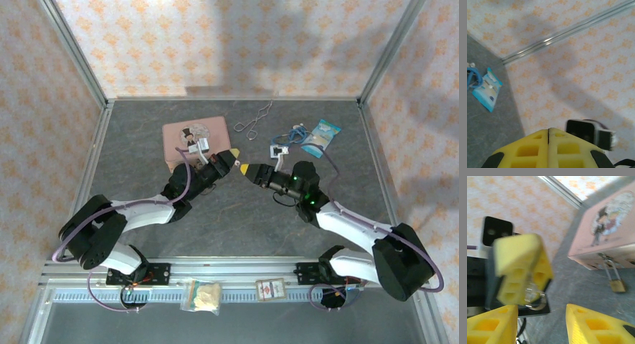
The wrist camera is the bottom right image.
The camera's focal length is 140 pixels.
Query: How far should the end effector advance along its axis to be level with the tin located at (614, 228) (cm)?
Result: Roughly 21.4 cm
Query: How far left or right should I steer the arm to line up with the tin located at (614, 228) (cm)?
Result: 15.0 cm to the right
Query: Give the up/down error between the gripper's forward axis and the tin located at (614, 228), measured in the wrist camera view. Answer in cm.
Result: 0.5 cm up
